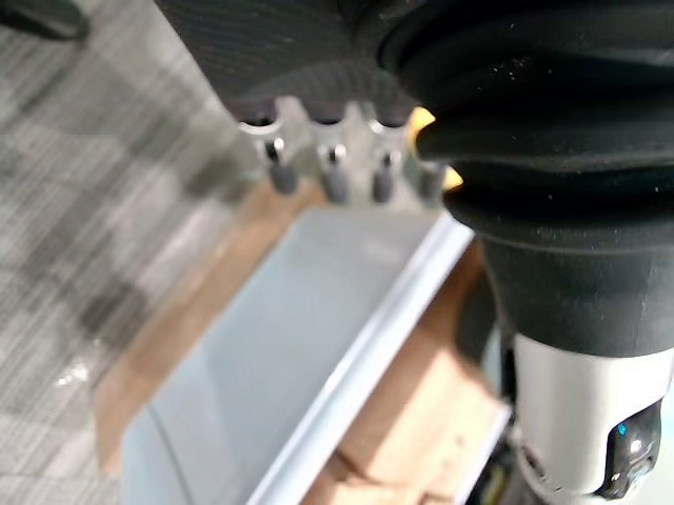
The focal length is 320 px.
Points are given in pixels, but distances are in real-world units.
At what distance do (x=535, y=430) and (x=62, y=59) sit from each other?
24.11 inches

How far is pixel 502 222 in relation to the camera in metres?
0.061

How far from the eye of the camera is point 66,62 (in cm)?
40.9

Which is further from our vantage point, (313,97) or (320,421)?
(320,421)

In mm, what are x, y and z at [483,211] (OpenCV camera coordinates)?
(28, -10, 64)

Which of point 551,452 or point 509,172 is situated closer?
point 509,172

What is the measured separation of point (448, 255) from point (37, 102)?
54.1 centimetres

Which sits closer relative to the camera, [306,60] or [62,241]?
[306,60]

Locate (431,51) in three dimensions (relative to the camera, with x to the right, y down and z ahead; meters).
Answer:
(0.014, -0.036, 0.054)

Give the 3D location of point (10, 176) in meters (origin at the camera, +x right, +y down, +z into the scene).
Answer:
(-0.439, -0.113, 0.409)

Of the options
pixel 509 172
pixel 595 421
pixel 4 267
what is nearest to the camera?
pixel 509 172

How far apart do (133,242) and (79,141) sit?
0.518 feet

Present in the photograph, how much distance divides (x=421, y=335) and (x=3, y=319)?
577 mm

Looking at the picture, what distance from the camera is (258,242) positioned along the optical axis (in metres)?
0.504

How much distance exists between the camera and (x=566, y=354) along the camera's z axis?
7.5 cm

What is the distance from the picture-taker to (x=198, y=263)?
57.6cm

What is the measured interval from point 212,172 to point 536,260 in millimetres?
586

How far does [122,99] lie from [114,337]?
1.240ft

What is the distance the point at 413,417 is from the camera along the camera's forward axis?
25.7cm

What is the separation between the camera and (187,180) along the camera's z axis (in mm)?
540

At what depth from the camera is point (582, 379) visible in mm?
75

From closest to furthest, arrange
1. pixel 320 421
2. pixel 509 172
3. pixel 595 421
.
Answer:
pixel 509 172 → pixel 595 421 → pixel 320 421

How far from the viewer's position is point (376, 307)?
278 mm
